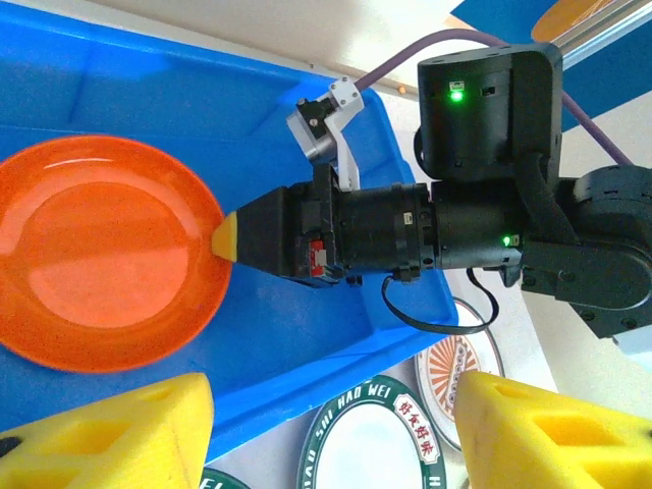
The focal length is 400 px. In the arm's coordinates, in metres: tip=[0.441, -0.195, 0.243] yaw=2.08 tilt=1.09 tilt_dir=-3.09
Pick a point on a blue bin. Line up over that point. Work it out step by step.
Blue bin: at (211, 107)
Where the gripper would land: (109, 426)
Error right in the image: about 0.011 m
Error up in the image: about 0.226 m
Image right, in the arm's axes = (cos(yaw), sin(yaw)) = (cos(2.08), sin(2.08)) = (-0.487, 0.873)
Image up, in the arm's axes = (-sin(yaw), cos(yaw)) = (-0.873, -0.487)
Move = error right * image right + error up * image up = 0.011 * (-0.487, 0.873) + 0.226 * (-0.873, -0.487) = (-0.203, -0.100) m
Goal = tip + move = (0.441, -0.195) + (-0.203, -0.100) = (0.238, -0.295) m
Length of the move = sqrt((-0.203)^2 + (-0.100)^2) = 0.226 m
Already lined up (within 0.02 m)? 0.226 >= 0.02, so no
